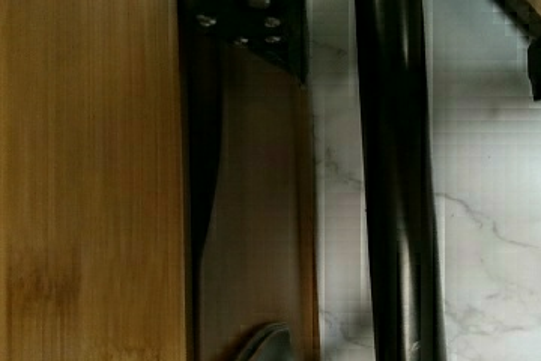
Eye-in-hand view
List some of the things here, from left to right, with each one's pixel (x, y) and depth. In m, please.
1. wooden board: [92, 239]; 0.111 m
2. wooden board: [259, 266]; 0.156 m
3. black metal tube: [403, 251]; 0.139 m

